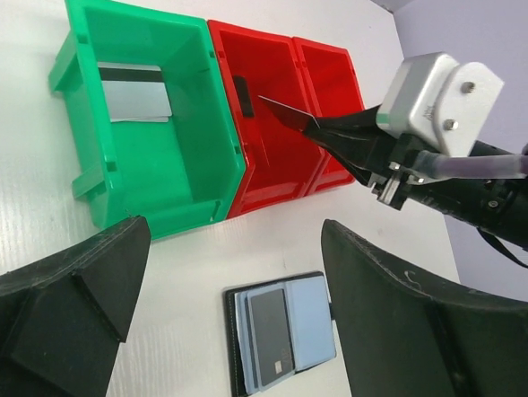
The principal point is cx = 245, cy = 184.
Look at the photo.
Query: Find x, y, z, in m, such that the dark grey credit card is at the fingertip point plus (x, y, z) along the camera axes x forward, y left, z up.
Result: (0.218, -0.031, -0.125)
